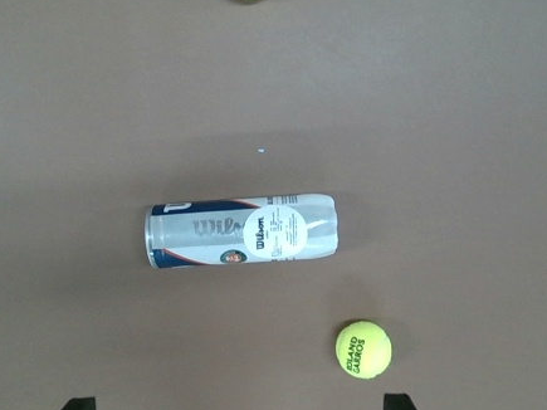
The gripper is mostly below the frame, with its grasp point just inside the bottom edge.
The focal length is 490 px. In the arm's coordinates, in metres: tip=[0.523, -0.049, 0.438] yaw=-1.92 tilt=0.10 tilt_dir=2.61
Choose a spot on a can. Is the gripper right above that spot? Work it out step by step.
Can: at (279, 227)
Where the gripper would land: (266, 204)
Error right in the image: about 0.015 m
Error up in the image: about -0.022 m
Image right, in the arm's axes = (cos(yaw), sin(yaw)) = (cos(-1.92), sin(-1.92)) = (-0.342, -0.940)
Image up, in the arm's axes = (-sin(yaw), cos(yaw)) = (0.940, -0.342)
Move = error right * image right + error up * image up = 0.015 * (-0.342, -0.940) + (-0.022) * (0.940, -0.342) = (-0.026, -0.007) m
Target = tip + move = (0.523, -0.049) + (-0.026, -0.007) = (0.497, -0.056) m
Distance to move = sqrt((-0.026)^2 + (-0.007)^2) = 0.027 m
Lined up (within 0.02 m)? 0.027 >= 0.02, so no
